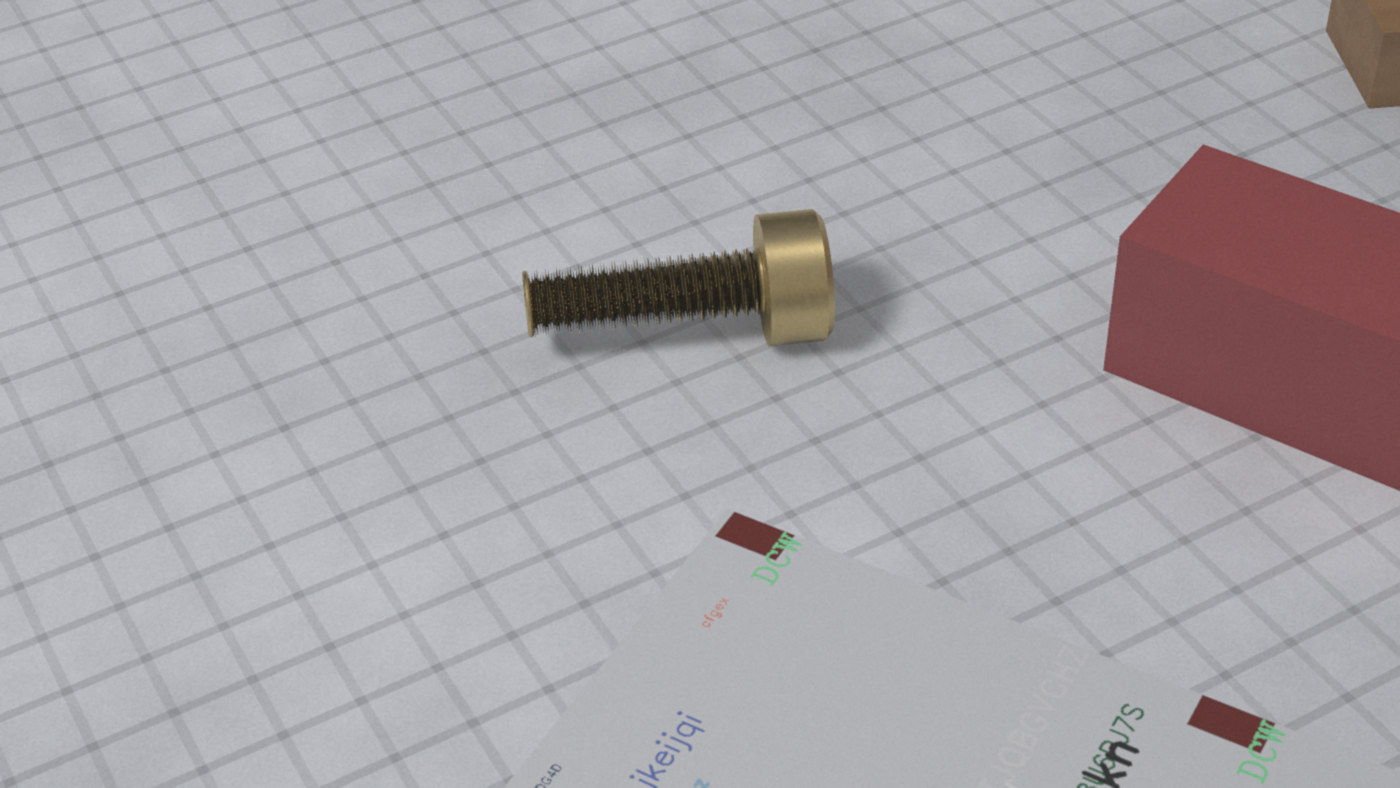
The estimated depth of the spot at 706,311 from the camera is 19.6 inches.
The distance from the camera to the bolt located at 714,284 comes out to 19.6 inches.
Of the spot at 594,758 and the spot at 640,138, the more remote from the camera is the spot at 640,138.
